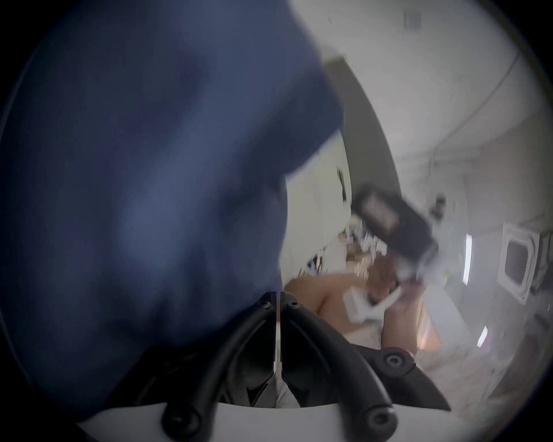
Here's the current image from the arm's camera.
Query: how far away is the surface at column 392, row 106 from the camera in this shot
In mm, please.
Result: Somewhere near 1079 mm.
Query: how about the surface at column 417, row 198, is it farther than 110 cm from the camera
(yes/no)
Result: Yes
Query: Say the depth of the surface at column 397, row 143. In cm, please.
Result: Approximately 172.1 cm.
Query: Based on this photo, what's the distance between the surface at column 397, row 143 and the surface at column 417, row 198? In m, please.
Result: 0.881 m or so.
